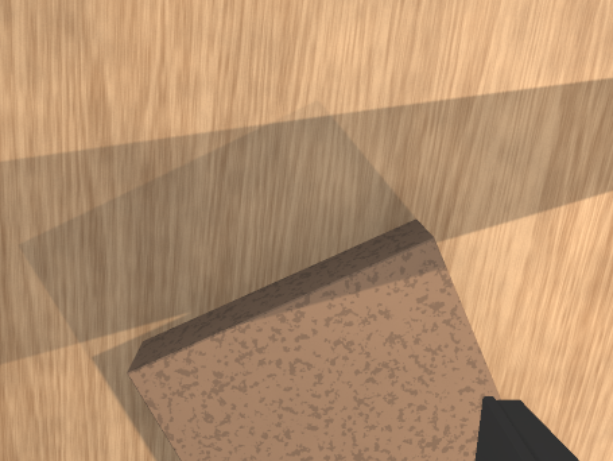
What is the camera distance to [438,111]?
0.30m

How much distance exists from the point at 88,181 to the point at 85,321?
0.272 ft

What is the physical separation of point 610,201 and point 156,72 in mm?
254

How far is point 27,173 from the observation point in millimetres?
300

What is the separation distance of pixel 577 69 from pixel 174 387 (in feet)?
0.87

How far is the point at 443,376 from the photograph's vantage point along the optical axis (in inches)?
11.86

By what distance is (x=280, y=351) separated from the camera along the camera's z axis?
0.960 feet

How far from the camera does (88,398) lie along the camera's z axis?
337 millimetres

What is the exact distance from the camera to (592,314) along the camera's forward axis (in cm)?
33.9

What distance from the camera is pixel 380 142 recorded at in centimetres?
30.5

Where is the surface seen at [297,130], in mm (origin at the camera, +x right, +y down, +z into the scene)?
(-5, -53, 301)

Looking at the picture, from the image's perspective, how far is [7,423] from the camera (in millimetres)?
339

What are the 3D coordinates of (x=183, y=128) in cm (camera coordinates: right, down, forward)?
(-6.5, -5.4, 29.8)
